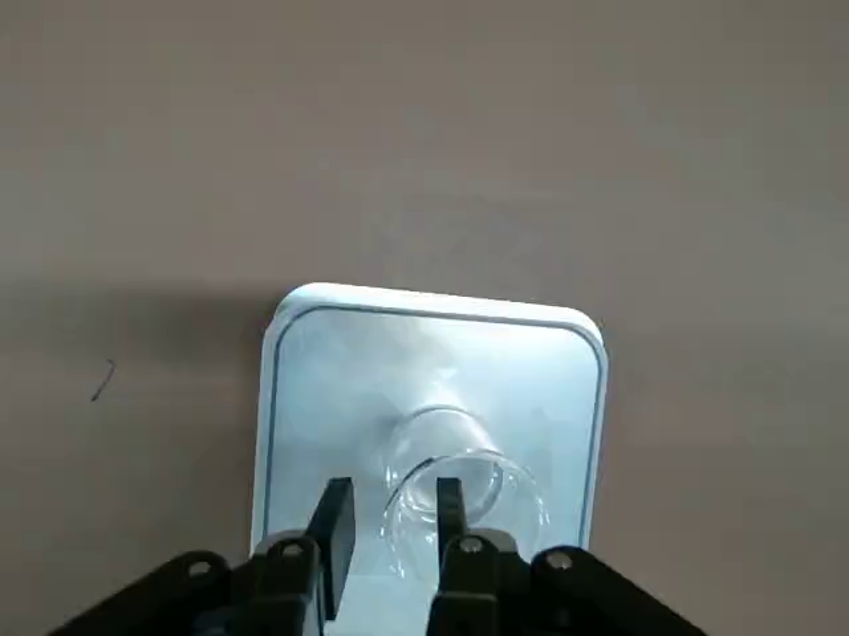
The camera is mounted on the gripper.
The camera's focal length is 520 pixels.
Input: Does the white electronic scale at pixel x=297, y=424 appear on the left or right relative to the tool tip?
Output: Left.
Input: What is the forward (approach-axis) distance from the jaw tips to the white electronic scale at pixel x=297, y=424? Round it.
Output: 0.05 meters.
